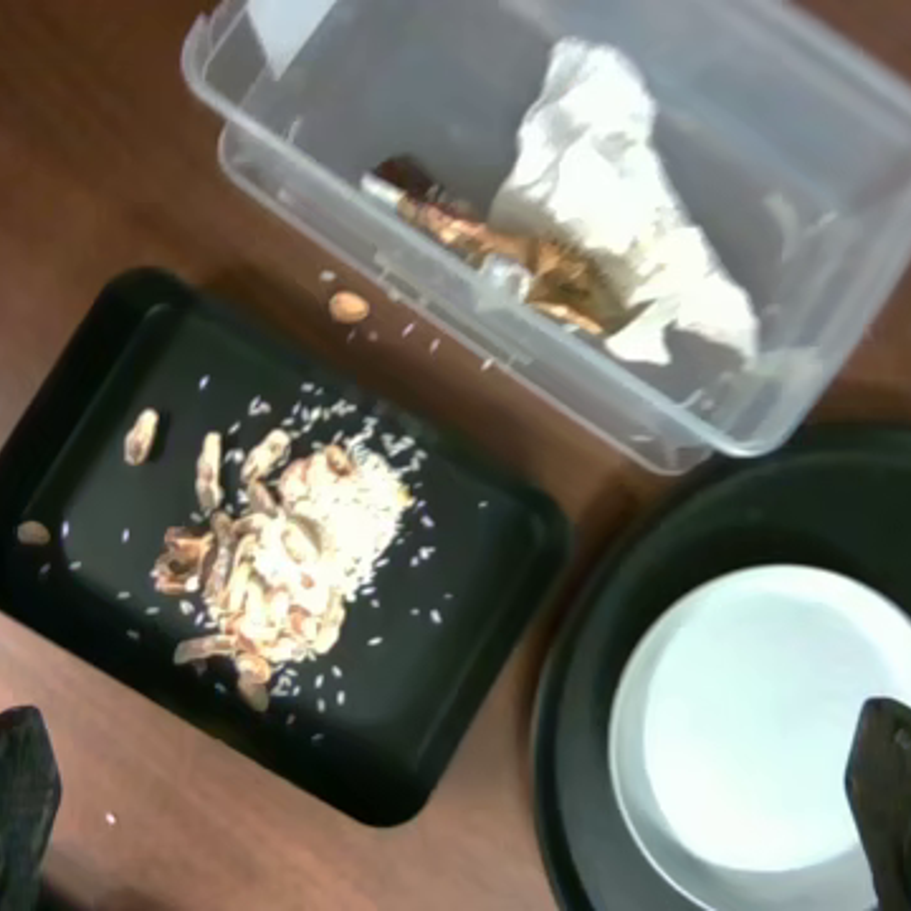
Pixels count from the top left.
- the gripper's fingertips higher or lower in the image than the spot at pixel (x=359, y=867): Higher
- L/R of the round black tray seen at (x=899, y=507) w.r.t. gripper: Right
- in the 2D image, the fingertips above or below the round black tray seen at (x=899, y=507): Below
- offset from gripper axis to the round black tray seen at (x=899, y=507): Right by 25cm, down by 16cm
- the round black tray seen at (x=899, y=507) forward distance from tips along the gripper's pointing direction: 33cm
